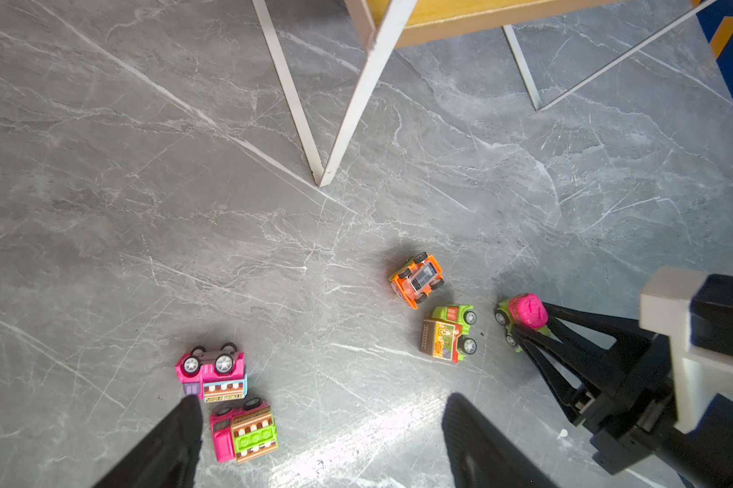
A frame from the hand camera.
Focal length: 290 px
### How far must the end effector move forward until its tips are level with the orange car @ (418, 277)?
151 mm.

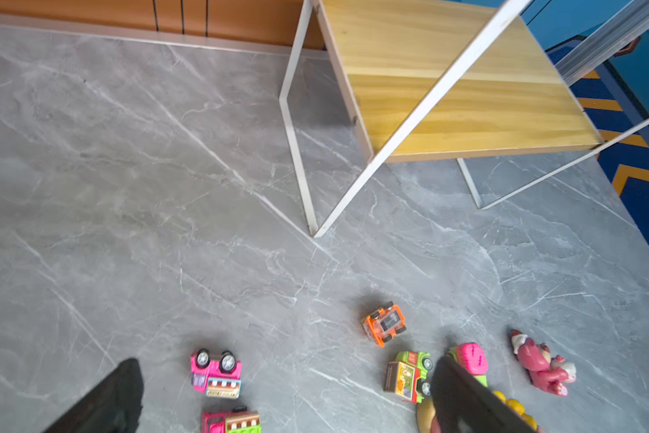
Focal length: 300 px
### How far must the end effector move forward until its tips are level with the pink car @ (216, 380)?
109 mm.

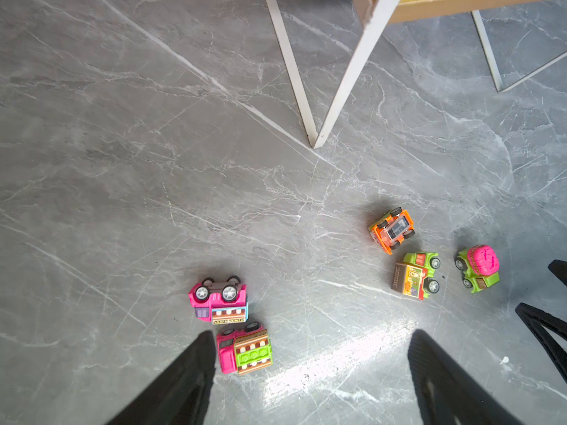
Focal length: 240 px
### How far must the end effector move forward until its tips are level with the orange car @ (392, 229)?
147 mm.

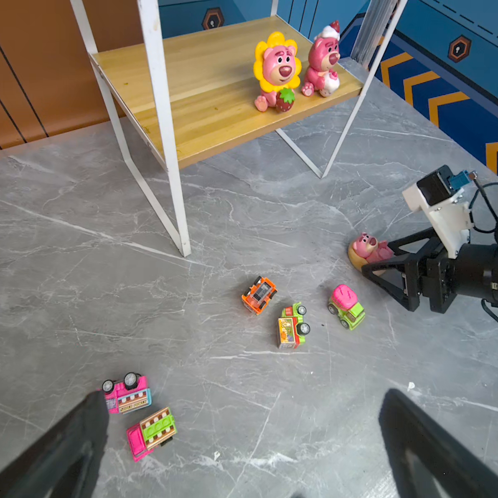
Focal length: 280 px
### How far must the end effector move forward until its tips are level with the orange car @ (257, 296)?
228 mm.

